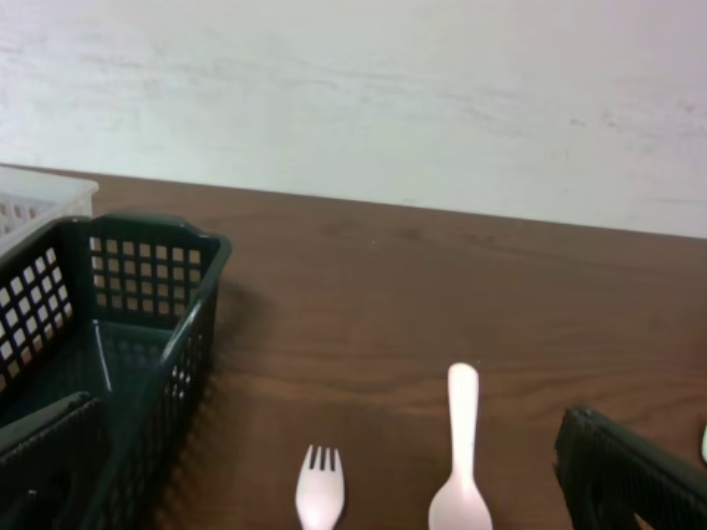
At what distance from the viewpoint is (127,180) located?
1.949 ft

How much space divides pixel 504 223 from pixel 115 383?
0.49m

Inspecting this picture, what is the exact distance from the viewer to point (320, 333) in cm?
38.6

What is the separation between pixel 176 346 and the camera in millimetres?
238

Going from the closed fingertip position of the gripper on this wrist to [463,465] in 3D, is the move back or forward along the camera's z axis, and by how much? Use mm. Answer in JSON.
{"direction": "forward", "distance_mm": 199}

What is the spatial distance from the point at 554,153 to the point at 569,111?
52 mm

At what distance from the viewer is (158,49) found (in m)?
0.51

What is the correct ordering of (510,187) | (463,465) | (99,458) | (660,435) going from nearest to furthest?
(99,458) → (463,465) → (660,435) → (510,187)

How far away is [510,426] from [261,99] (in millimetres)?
424

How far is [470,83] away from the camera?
1.783 ft

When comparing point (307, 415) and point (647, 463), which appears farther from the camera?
point (307, 415)

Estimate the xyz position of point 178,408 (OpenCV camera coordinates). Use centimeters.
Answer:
(-10.1, 8.3, 27.1)

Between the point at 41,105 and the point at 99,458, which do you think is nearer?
the point at 99,458

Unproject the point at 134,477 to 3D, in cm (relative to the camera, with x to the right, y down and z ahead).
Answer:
(-9.9, 9.6, 21.0)

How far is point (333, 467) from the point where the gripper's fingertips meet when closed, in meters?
0.21

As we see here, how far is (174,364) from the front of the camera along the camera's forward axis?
0.24 metres

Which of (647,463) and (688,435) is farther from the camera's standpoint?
(688,435)

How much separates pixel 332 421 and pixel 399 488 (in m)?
0.06

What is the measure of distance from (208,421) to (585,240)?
510 millimetres

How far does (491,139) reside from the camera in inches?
22.84

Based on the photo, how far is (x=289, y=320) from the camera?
396 millimetres

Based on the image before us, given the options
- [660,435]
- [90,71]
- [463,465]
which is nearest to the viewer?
[463,465]

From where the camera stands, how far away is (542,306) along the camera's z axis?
0.47 metres

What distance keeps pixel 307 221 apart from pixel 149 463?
0.36m

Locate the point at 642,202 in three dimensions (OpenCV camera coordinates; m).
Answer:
(0.372, -0.081, 0.631)

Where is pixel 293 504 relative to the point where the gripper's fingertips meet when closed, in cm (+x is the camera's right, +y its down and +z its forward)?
(-2.8, 9.7, 16.5)

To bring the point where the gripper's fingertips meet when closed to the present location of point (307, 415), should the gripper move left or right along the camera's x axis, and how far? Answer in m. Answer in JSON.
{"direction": "left", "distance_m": 0.026}
